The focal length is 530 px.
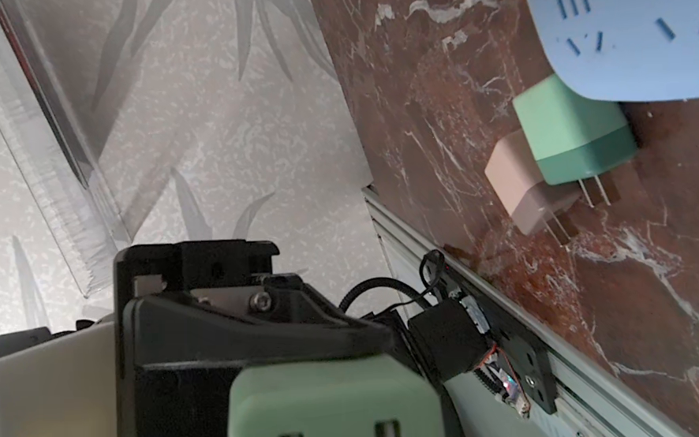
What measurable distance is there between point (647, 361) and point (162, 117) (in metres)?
0.604

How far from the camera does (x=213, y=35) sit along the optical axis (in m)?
0.691

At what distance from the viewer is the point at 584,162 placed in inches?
9.69

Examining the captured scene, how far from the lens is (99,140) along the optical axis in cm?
68.3

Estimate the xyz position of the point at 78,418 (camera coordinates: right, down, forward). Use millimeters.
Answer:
(-88, 60, 166)

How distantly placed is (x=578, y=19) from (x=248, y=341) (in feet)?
0.526

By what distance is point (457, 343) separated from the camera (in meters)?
0.505

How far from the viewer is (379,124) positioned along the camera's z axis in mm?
590

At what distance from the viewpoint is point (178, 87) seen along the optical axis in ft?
2.284

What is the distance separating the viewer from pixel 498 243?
17.23 inches

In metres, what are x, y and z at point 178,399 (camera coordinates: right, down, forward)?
(-0.056, 0.055, 0.171)

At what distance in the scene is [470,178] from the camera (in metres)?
0.431

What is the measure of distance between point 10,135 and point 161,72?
205 millimetres

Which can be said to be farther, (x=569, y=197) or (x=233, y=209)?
(x=233, y=209)

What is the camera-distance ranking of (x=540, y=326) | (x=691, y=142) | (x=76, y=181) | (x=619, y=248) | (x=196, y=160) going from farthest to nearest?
(x=196, y=160) > (x=76, y=181) > (x=540, y=326) > (x=619, y=248) > (x=691, y=142)

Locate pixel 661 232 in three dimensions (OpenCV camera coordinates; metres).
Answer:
(0.141, 0.005, 0.261)

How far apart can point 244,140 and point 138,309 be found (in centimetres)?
60.4

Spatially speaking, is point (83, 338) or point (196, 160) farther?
point (196, 160)

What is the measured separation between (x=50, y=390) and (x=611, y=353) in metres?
0.318

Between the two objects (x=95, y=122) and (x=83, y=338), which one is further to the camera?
(x=95, y=122)

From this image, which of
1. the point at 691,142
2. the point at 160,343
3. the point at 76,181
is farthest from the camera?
the point at 76,181

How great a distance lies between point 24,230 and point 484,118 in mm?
619

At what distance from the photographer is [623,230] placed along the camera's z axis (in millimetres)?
286
